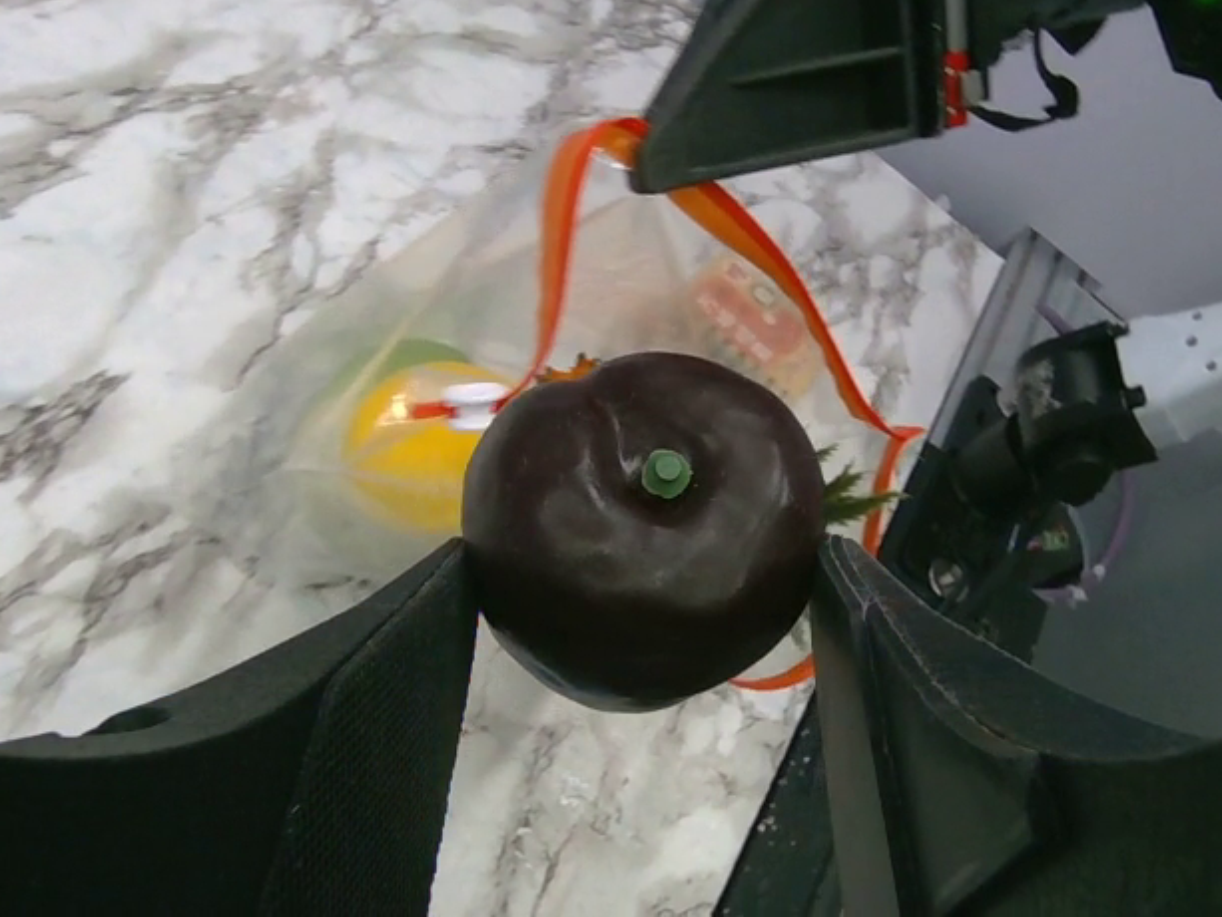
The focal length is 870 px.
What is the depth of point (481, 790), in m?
0.391
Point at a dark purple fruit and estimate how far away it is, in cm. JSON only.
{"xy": [640, 483], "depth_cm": 12.9}
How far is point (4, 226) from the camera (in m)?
0.410
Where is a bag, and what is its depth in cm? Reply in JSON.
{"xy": [377, 399], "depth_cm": 30.4}
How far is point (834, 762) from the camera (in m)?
0.120
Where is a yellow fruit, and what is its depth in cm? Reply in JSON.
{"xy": [407, 453], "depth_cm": 29.0}
